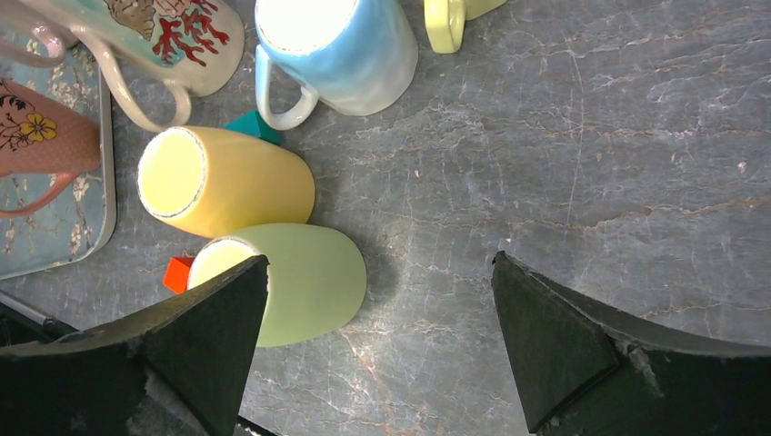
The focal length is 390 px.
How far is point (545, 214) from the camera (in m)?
0.254
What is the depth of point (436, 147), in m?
0.283
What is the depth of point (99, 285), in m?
0.392
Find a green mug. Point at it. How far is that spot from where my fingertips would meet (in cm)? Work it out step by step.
Where the fingertips would meet: at (379, 263), depth ≈ 15.0 cm
Green mug: at (316, 270), depth ≈ 23.7 cm
Forward = object depth - fingertip depth = 23.7 - 15.0 = 8.7 cm
Right of the fingertips ≈ -3.9 cm
Down from the fingertips ≈ 1.4 cm
Distance = √(forward² + right² + down²) = √(8.7² + (-3.9)² + 1.4²) = 9.6 cm
